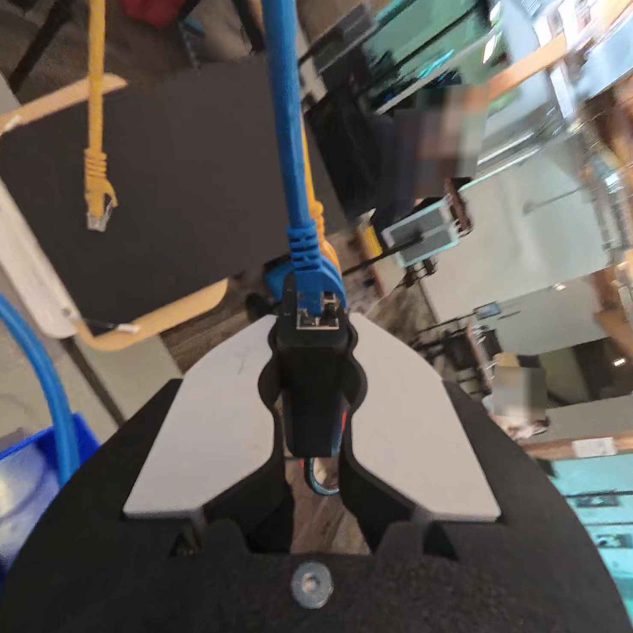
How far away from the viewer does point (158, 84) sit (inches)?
19.9

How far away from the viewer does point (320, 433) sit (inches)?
4.7

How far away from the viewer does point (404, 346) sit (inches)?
4.2

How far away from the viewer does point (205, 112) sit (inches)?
20.7

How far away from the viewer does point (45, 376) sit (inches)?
7.1

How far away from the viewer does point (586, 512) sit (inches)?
166.3

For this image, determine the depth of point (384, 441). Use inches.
2.9

